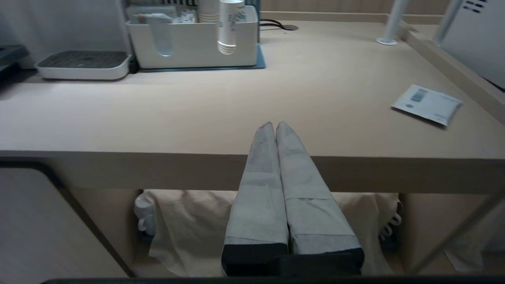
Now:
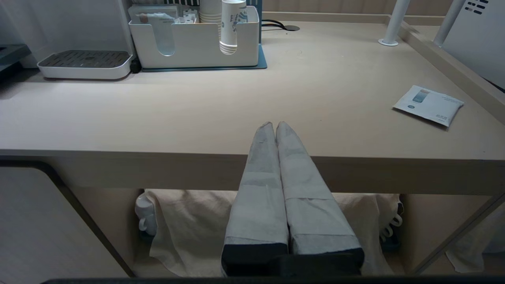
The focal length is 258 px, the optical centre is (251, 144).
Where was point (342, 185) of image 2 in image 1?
[341, 185]
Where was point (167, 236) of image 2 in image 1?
[166, 237]
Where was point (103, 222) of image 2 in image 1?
[102, 222]
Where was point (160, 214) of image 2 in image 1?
[160, 214]
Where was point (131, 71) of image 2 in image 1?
[129, 71]
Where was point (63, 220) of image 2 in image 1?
[62, 221]
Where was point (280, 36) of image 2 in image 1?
[278, 35]
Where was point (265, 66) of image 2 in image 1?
[263, 66]
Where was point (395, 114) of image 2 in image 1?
[394, 114]
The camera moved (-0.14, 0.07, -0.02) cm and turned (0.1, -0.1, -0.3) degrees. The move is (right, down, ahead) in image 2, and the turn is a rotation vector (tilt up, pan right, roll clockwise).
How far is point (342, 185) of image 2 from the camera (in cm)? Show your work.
In image 1: (341, 185)
Lens distortion: small
Corrected for the turn = (341, 185) rotated by (-0.1, 0.1, 0.3) degrees = (341, 186)
Disparity in x = 341 - 342 = -1 px, too small to triangulate
Depth ≈ 44.2 cm
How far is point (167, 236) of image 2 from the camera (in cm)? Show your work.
In image 1: (166, 237)
Lens distortion: small
Corrected for the turn = (166, 237) rotated by (-0.1, 0.1, 0.3) degrees = (166, 237)
Disparity in x = 166 - 167 = -1 px, too small to triangulate
Depth ≈ 74.9 cm
